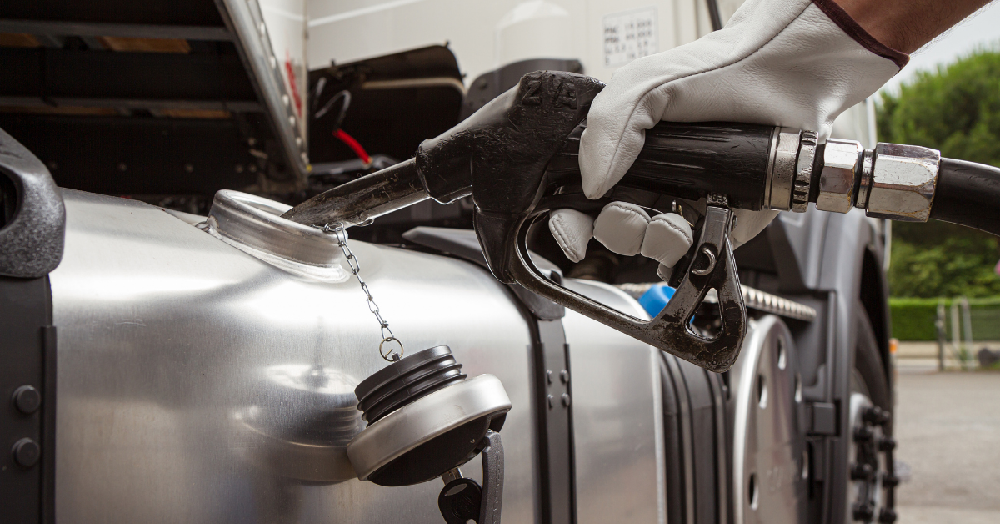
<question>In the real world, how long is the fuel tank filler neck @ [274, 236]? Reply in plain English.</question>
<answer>It's 9.6 cm long.</answer>
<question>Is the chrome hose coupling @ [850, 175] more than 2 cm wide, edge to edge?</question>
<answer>yes</answer>
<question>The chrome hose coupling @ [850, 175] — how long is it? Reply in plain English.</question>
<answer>I'd say 9.3 cm.</answer>
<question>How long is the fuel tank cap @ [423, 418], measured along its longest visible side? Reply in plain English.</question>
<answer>Looks like 9.5 cm.</answer>
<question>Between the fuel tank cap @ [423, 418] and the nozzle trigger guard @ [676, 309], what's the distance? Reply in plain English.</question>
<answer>The distance is about 15.7 cm.</answer>
